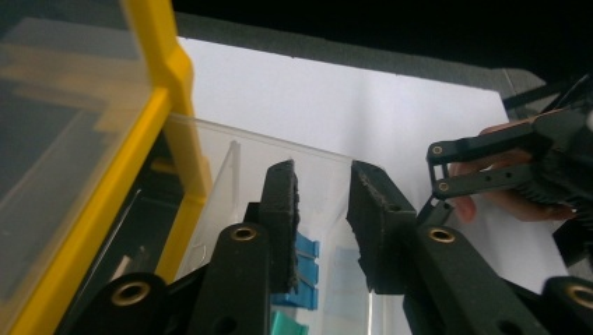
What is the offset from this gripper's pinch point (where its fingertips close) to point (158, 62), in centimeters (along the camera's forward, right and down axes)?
(0.5, -6.4, -4.7)

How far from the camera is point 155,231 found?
190mm

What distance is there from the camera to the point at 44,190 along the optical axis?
7.8cm

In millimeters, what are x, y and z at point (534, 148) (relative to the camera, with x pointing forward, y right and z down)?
(161, 129, -10)

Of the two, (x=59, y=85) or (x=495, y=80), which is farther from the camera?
(x=495, y=80)

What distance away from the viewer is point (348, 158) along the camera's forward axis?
0.148 meters

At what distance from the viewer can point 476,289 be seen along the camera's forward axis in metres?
0.053

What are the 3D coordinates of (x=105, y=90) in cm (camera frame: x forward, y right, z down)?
(9.5, -6.0, -2.4)

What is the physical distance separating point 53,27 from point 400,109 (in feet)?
0.980

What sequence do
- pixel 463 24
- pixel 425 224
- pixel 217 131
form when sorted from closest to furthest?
pixel 217 131 < pixel 425 224 < pixel 463 24

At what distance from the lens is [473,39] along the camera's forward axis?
3.961 ft

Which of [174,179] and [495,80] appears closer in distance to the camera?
[174,179]

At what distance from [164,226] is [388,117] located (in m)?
0.230

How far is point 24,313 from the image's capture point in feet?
0.255

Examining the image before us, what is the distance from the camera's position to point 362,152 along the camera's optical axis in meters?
0.280

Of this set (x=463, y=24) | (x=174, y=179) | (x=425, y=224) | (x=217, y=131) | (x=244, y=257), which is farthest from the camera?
(x=463, y=24)

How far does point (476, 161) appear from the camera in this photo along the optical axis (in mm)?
180

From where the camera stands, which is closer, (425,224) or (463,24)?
(425,224)

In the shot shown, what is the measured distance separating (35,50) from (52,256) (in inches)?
2.15

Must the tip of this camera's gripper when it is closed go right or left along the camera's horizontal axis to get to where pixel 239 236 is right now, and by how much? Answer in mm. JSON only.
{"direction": "left", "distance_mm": 23}

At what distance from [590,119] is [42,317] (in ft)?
0.728

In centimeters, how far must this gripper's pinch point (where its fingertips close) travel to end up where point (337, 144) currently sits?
17.3

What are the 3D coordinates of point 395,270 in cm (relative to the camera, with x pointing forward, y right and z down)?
(7.7, 2.6, 2.7)

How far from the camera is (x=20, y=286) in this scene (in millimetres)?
76

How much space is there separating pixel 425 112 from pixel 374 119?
62 millimetres

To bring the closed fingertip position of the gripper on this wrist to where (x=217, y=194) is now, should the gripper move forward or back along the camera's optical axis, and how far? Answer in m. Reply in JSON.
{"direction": "forward", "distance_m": 0.022}

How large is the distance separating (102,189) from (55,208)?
0.019m
